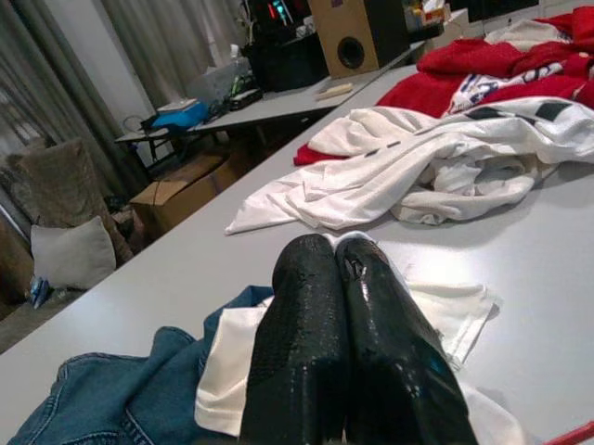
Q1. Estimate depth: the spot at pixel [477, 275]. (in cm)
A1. 37.6 cm

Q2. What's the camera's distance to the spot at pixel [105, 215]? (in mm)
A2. 1223 mm

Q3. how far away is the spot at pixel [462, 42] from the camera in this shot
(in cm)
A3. 69.9 cm

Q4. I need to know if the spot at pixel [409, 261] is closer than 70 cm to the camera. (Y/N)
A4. Y

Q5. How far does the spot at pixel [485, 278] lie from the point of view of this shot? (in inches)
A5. 14.5 in

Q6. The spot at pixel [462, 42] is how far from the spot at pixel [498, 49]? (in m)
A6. 0.083 m

